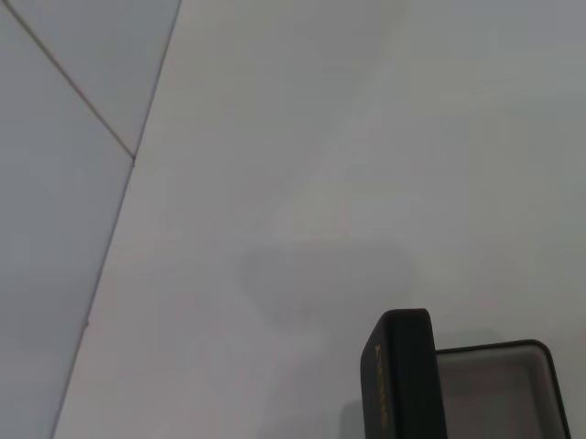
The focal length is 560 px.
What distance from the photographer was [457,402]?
293mm

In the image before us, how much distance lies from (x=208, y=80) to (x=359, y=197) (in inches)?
7.60

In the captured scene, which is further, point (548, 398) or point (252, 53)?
point (252, 53)

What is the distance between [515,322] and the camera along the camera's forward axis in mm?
306

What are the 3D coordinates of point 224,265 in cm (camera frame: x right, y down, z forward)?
(-4.3, 3.0, 38.2)

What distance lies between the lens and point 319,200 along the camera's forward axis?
0.388 metres

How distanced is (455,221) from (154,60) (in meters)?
0.284

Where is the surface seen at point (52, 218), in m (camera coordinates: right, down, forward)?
(-0.148, -0.002, 0.355)

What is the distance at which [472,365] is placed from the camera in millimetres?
300

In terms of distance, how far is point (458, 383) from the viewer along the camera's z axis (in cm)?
29.8

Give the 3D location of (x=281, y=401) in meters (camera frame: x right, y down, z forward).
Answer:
(-0.003, 0.103, 0.320)

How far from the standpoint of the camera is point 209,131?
456 millimetres

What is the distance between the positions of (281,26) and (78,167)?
227 mm

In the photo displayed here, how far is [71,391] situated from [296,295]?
0.516 feet

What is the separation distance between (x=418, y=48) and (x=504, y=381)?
263 mm

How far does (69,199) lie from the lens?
0.369m

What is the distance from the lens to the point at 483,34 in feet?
1.404

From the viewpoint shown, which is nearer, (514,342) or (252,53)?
(514,342)

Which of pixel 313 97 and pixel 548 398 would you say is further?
pixel 313 97

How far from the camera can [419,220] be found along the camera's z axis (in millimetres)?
356

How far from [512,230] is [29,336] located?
29.3 centimetres
